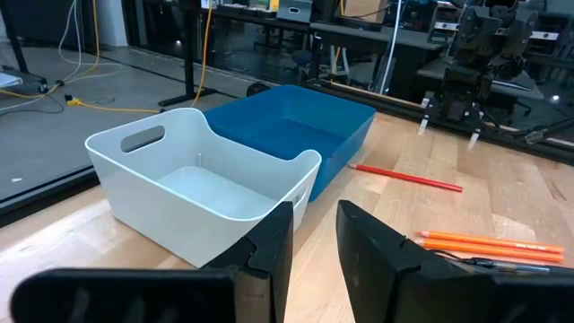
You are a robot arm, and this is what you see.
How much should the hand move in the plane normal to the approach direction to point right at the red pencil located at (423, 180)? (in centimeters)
To line the gripper up with the red pencil located at (423, 180) in its own frame, it should move 19.1 centimeters to the right and 11.7 centimeters down.
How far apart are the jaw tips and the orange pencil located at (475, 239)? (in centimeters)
Around 30.7 centimeters to the orange pencil located at (475, 239).
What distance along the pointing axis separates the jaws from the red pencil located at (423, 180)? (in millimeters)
307 millimeters or so.
